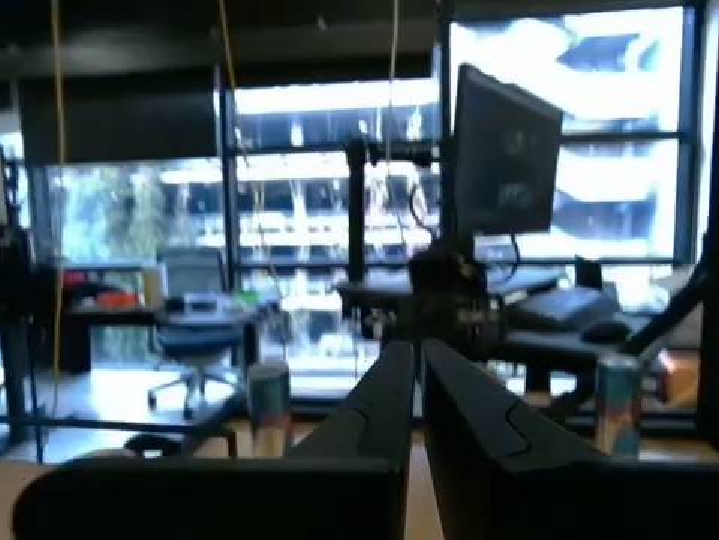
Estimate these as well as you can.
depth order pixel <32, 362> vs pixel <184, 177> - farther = Pixel <184, 177>
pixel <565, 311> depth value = 114 centimetres
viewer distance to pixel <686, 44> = 304 centimetres
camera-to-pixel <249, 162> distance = 336 centimetres
